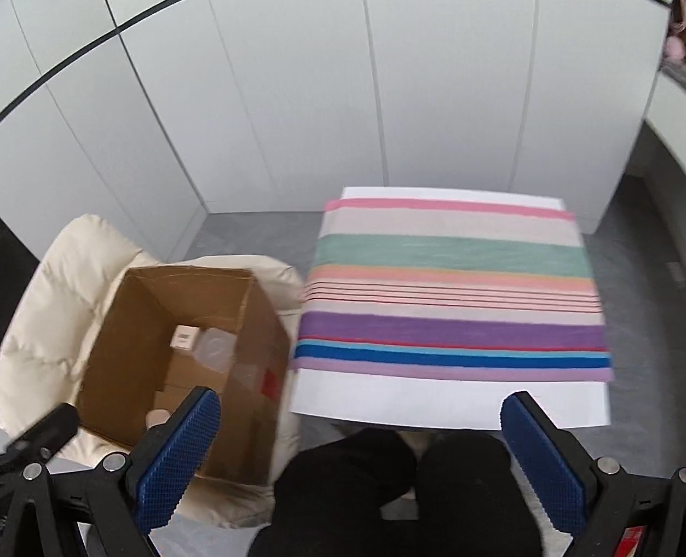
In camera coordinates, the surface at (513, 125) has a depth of eighty-nine centimetres.
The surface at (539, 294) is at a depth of fifty-five centimetres.
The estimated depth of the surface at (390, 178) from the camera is one hundred twenty-one centimetres.
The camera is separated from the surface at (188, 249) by one hundred forty-six centimetres.
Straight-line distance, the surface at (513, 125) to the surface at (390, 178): fifty centimetres.
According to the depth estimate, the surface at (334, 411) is fifty centimetres from the camera.
